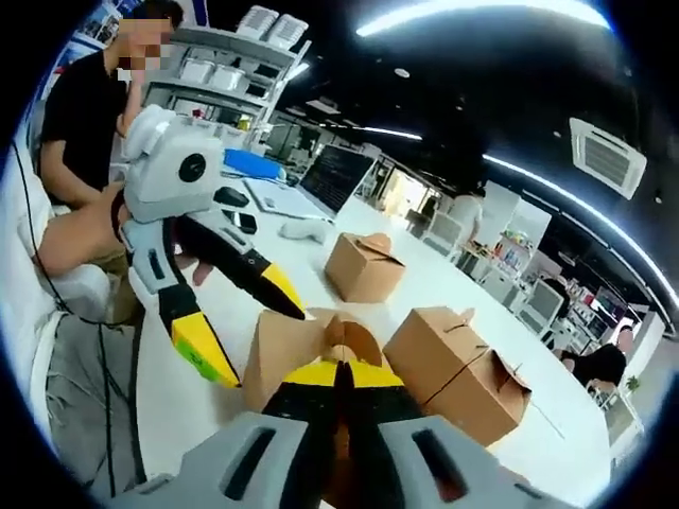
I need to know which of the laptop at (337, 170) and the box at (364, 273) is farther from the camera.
laptop
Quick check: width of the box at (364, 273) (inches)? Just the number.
6
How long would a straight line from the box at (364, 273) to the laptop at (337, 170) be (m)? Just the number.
0.55
